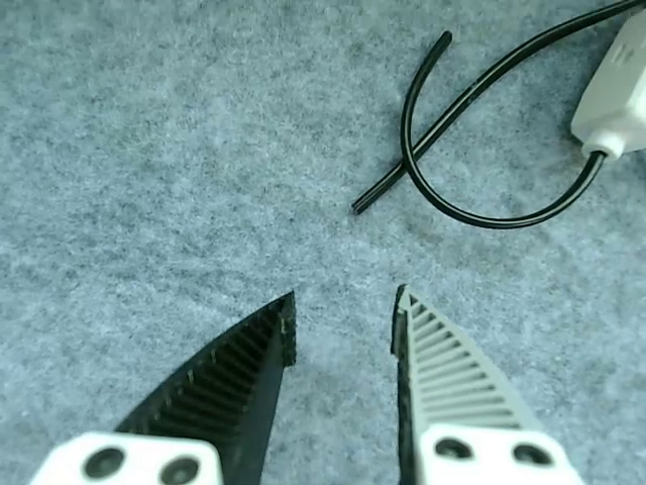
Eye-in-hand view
In this image, the depth of the spot at pixel 236,79 is roughly 14.8 centimeters.
The straight-line distance between the spot at pixel 241,227 and the spot at pixel 285,218 is 1.4 centimeters.
From the spot at pixel 143,337 to the spot at pixel 236,79 it is 8.7 centimeters.
From the lens, the spot at pixel 558,106 is about 16.1 centimeters away.
Measured in 3D, the distance from the spot at pixel 201,62 to the spot at pixel 558,106 is 12.3 centimeters.
From the viewpoint of this photo, the spot at pixel 241,227 is 14.5 centimeters away.
Measured from the camera, the spot at pixel 201,62 is 14.7 centimeters away.
